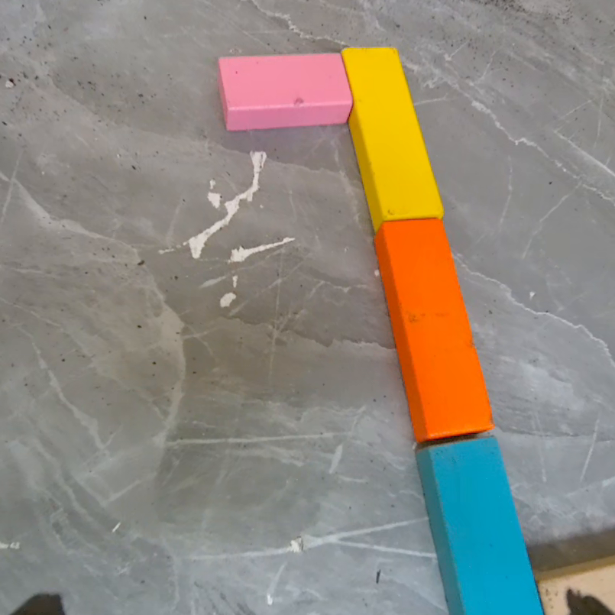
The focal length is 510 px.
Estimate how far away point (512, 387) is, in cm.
22.5
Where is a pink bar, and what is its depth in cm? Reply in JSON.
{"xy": [278, 92], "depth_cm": 23.7}
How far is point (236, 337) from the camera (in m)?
0.211
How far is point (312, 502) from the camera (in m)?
0.195
